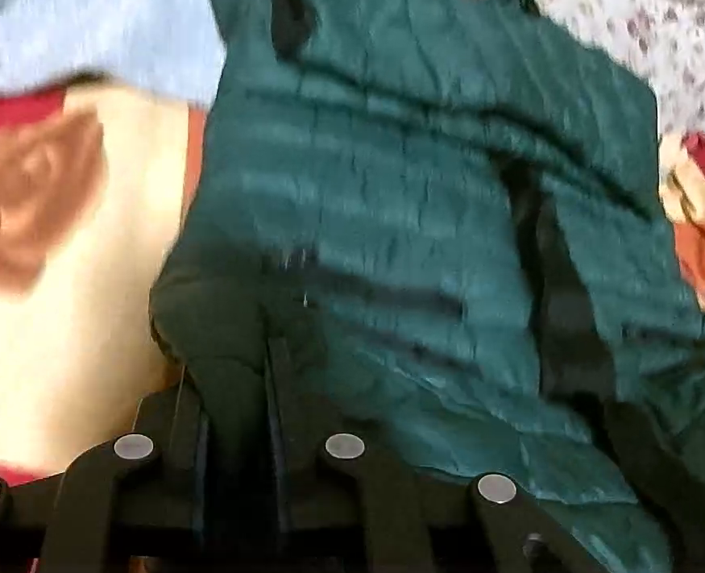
So which is further, the spot at pixel <22, 504> or the spot at pixel <172, 221>?
=> The spot at pixel <172, 221>.
Could you work out the distance between the spot at pixel <172, 221> and the spot at pixel <2, 35>?
=> 22.5 cm.
I want to know how far the spot at pixel <491, 216> is from the spot at pixel <526, 265>.
=> 4.0 cm.
The spot at pixel <85, 475> from the spot at pixel <496, 92>, distance?
=> 33.5 cm.
